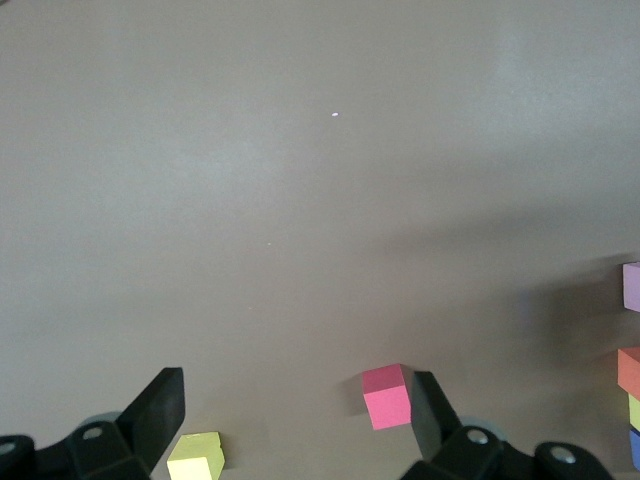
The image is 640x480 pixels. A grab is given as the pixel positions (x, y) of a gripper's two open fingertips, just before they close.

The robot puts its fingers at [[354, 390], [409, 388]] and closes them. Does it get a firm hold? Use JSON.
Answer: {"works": true}

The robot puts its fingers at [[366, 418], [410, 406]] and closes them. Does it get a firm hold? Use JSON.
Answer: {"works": true}

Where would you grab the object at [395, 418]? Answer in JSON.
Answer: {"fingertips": [[359, 399], [409, 391]]}

